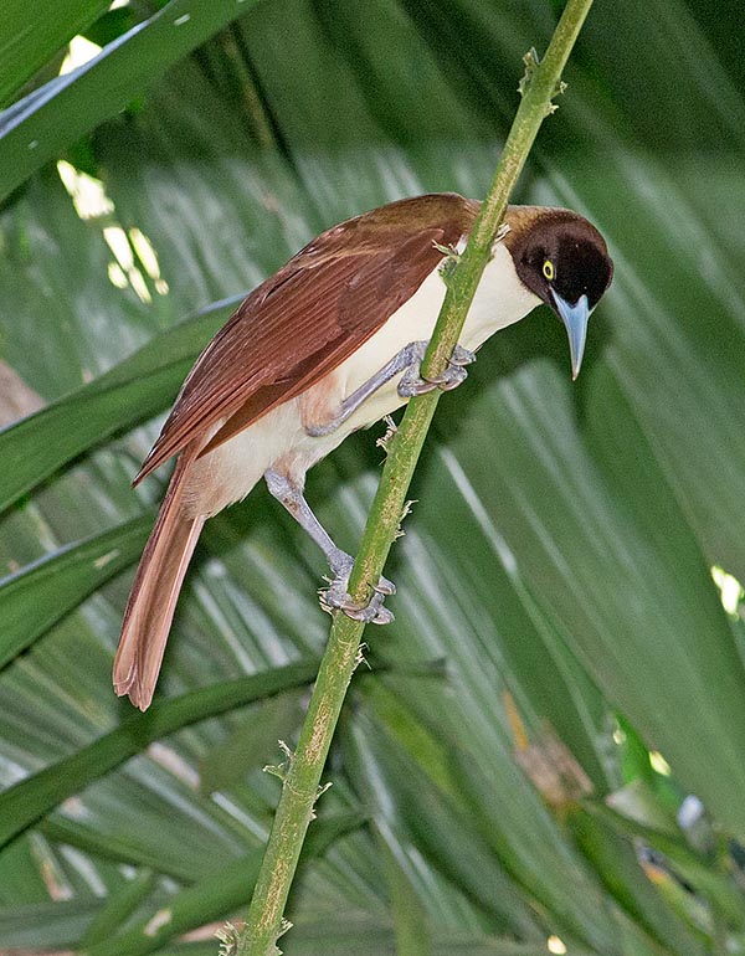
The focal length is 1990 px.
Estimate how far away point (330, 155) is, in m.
0.811
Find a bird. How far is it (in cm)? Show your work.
Location: (337, 379)
Edges: (113, 669), (553, 207)
Size in pixels = √((553 − 113)² + (669 − 207)²) = 638 px
Actual size ≈ 26.0 cm
Distance from the camera = focal length × actual size ÷ size in pixels = 1990 × 26.0 ÷ 638 = 81.1 cm
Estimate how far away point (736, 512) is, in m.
0.706
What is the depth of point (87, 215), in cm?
90.6
